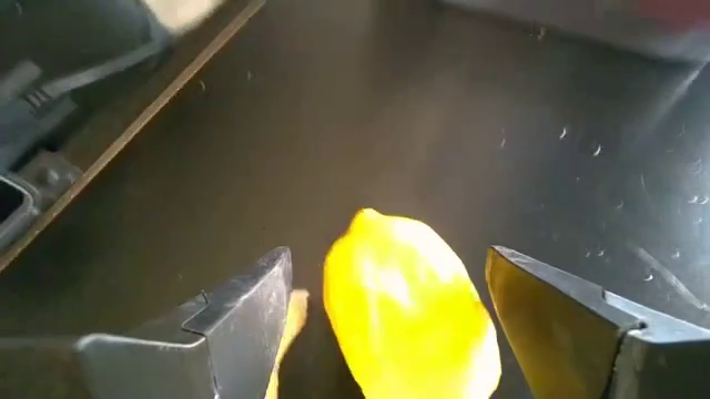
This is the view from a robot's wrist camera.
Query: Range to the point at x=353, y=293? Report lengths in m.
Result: 0.101 metres
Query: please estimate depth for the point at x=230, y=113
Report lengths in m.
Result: 0.183 metres
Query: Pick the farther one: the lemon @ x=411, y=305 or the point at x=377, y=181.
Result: the point at x=377, y=181
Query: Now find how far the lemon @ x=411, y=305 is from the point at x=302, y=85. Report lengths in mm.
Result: 137 millimetres
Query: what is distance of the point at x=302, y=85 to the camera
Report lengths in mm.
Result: 191 millimetres
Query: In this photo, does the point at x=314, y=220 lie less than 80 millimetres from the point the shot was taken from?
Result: no
